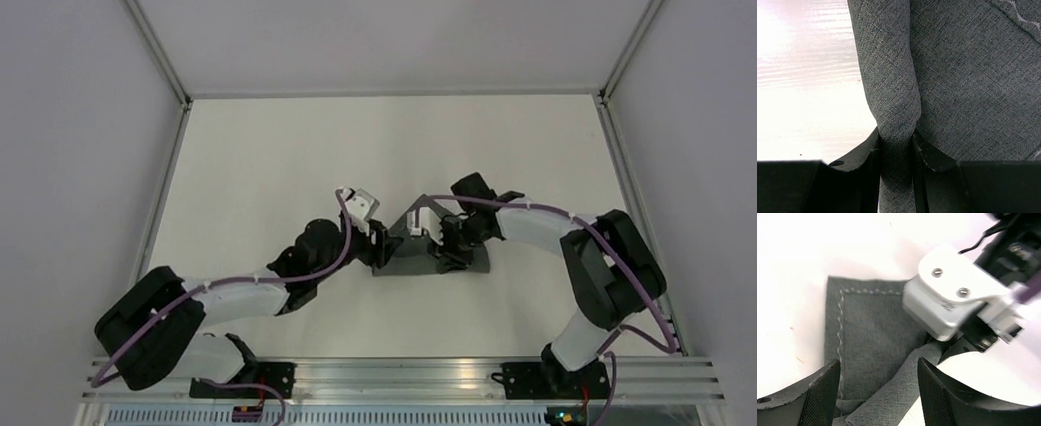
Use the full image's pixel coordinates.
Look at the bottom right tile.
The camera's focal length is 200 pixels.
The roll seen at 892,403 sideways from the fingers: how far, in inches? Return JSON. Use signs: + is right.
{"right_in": 0.6}
